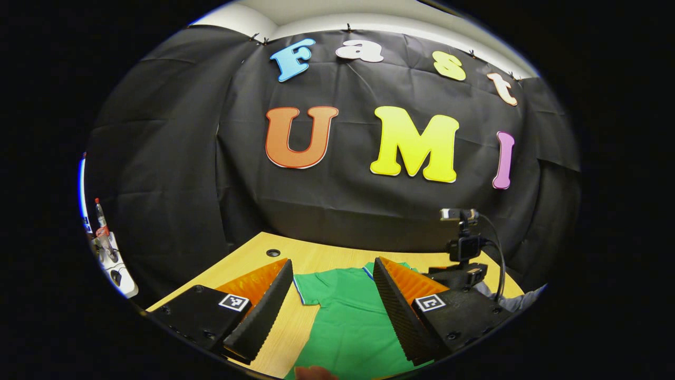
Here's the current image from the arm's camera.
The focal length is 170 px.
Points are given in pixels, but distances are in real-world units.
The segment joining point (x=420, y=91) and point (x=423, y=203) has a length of 52.5 centimetres.
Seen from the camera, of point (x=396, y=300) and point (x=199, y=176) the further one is point (x=199, y=176).
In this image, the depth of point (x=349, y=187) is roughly 59.9 centimetres.
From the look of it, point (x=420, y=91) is 50.9 centimetres from the camera.
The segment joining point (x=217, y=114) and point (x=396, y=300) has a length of 90.6 centimetres.
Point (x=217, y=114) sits 56.1 centimetres from the camera.
